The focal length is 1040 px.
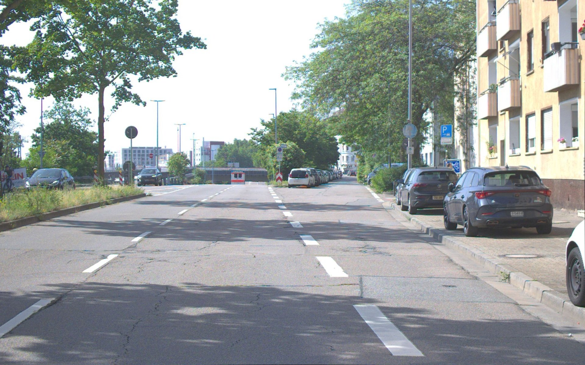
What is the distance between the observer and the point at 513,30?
38.8 m

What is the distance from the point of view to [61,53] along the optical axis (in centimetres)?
4081

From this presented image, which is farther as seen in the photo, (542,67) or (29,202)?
(542,67)

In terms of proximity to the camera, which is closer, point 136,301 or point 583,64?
point 136,301

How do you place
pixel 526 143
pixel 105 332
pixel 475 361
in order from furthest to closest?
pixel 526 143
pixel 105 332
pixel 475 361

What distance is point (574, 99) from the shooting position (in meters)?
30.3

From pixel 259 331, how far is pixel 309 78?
188ft

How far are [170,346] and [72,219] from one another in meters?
18.9

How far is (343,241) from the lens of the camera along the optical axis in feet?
69.5

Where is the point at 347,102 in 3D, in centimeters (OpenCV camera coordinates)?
(336, -448, 6141)

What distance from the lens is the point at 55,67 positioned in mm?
42440

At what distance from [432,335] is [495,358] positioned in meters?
1.24

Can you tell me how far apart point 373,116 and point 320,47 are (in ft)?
25.5

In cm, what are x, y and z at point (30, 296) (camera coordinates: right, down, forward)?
(-293, 132, 1175)

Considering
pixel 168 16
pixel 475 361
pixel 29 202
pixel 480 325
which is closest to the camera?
pixel 475 361

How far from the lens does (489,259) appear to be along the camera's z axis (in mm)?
16678

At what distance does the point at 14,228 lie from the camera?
23.4 meters

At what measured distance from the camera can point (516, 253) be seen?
17.5 metres

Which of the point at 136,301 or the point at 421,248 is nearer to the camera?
the point at 136,301

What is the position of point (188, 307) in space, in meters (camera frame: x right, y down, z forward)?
(-1.09, 1.37, 11.12)

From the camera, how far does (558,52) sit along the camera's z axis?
1326 inches

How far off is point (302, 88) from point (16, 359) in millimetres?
57465

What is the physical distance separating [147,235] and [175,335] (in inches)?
498
